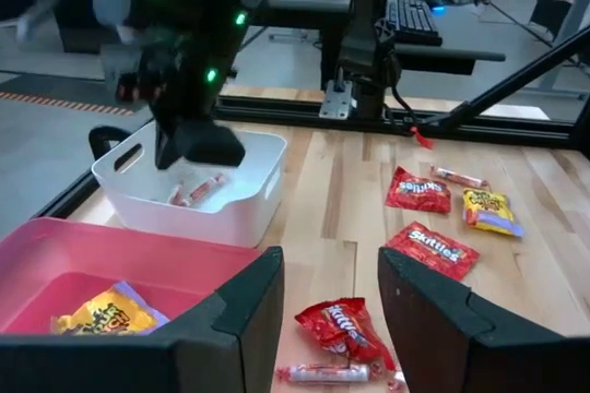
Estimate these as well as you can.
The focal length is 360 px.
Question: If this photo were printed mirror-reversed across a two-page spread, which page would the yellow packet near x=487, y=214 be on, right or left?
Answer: left

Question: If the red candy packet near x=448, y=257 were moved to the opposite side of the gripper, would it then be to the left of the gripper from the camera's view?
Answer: yes

